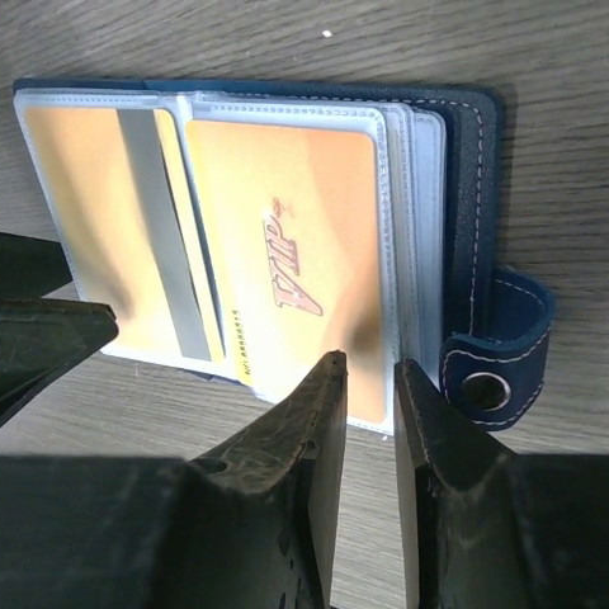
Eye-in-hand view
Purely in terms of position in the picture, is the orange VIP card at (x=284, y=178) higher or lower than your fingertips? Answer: Higher.
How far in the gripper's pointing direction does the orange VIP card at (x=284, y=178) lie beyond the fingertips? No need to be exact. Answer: About 3 centimetres.
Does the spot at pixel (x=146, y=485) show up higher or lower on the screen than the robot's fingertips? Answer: Lower.
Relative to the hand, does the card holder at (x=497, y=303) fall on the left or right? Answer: Right.
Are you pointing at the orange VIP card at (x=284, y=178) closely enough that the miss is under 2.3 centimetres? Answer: No.
